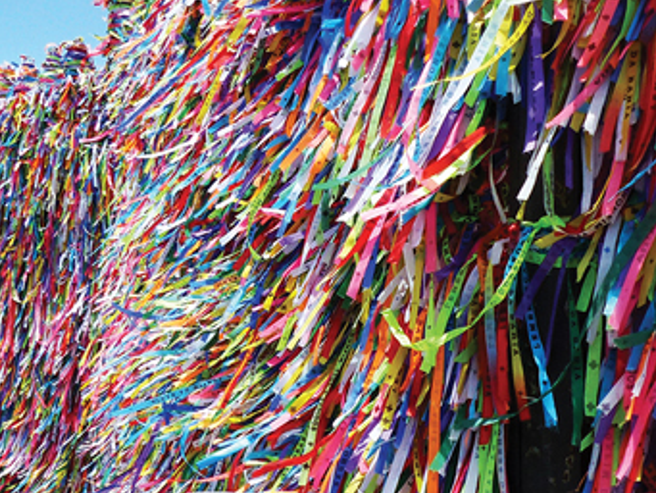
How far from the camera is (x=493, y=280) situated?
1.18 meters

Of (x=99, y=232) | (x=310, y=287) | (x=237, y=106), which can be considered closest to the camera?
(x=310, y=287)

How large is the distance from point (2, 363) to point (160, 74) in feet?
8.15

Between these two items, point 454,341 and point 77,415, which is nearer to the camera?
point 454,341

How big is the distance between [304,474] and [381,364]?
1.08ft

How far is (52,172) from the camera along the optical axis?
13.7 ft

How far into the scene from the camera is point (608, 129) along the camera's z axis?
1.06 metres

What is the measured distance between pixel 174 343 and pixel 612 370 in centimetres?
133

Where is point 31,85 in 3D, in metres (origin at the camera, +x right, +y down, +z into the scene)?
(-1.56, -0.85, 4.51)

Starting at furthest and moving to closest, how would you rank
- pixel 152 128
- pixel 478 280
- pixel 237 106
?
pixel 152 128 → pixel 237 106 → pixel 478 280

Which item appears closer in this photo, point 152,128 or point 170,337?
point 170,337

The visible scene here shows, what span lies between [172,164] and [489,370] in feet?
4.58

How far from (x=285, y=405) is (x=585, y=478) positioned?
64 centimetres

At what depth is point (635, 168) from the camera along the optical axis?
41.7 inches

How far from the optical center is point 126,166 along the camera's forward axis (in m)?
3.32

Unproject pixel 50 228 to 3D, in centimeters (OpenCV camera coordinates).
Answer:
(-135, -9, 420)

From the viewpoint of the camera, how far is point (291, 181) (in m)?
1.78

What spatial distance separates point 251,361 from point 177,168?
2.36 ft

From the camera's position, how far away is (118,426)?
8.38 feet

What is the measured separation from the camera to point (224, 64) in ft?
6.74

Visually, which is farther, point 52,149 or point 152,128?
point 52,149

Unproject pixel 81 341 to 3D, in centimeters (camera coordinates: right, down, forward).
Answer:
(-109, 42, 384)

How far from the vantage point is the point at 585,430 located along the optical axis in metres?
1.18
